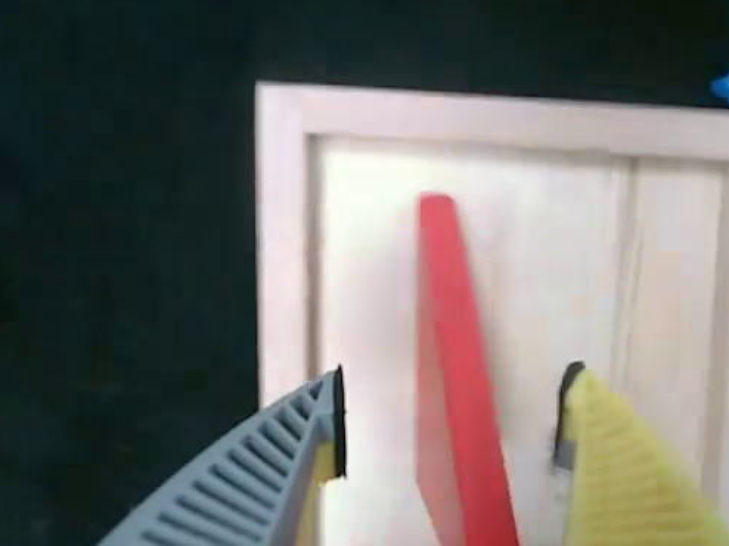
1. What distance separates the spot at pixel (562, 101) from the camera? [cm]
around 15.8 centimetres
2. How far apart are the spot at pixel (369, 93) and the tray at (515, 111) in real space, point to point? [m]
around 0.033 metres
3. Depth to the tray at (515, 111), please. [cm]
around 15.3 centimetres
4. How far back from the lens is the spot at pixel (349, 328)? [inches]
around 6.1 inches
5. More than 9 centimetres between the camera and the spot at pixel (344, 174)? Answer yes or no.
yes
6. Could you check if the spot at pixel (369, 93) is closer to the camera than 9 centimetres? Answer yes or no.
no
